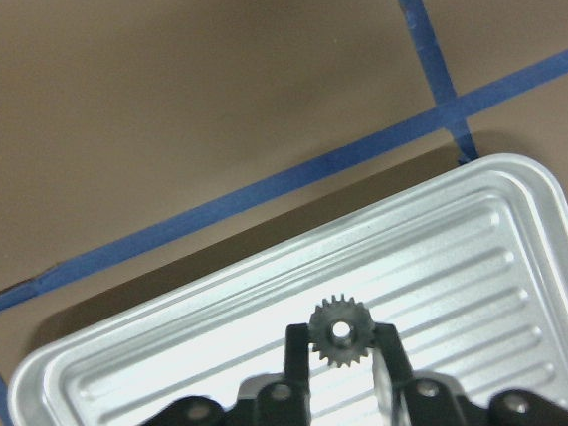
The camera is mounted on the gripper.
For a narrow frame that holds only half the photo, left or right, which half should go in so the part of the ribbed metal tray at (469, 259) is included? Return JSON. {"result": "right"}
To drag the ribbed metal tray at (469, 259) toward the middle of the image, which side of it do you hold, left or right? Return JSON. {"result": "left"}
